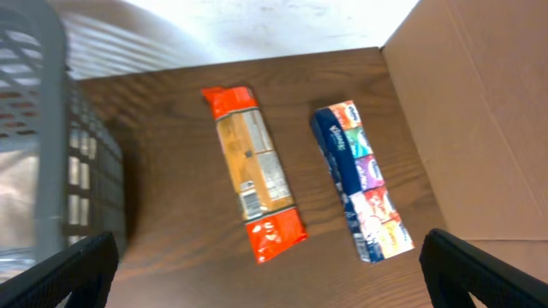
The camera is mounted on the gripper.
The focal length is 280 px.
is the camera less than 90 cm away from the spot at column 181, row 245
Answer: yes
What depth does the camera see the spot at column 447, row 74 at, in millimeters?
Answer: about 451 mm
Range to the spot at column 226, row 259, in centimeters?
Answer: about 44.2 cm
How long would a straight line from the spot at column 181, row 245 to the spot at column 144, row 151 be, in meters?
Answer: about 0.170 m
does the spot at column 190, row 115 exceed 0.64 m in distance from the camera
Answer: no
